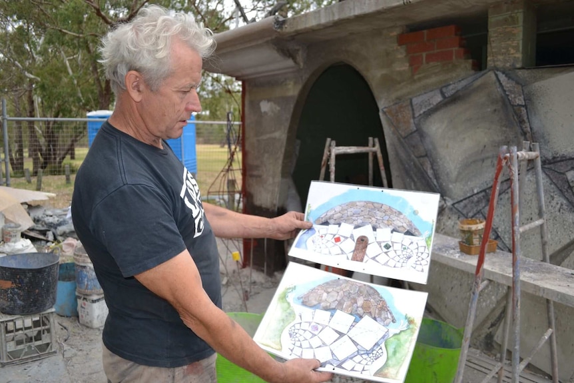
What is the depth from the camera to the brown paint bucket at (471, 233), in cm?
278.7
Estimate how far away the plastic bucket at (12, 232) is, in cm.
524.6
